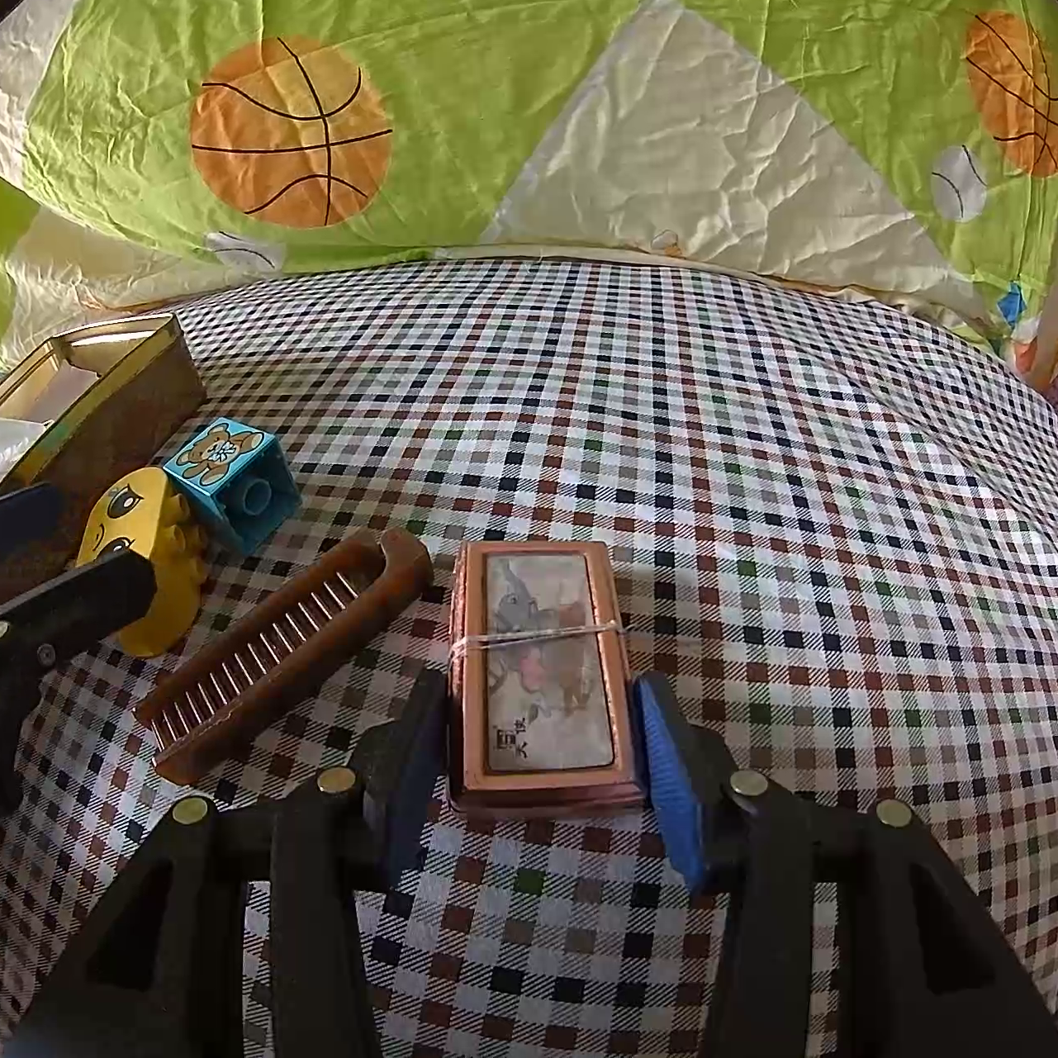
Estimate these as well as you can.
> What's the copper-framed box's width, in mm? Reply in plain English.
Edge to edge, the copper-framed box spans 40 millimeters.
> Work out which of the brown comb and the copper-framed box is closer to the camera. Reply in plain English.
The nearer to the camera, of the brown comb and the copper-framed box, is the copper-framed box.
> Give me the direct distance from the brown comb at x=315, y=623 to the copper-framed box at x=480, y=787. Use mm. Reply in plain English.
As the crow flies, the brown comb at x=315, y=623 to the copper-framed box at x=480, y=787 is 63 millimeters.
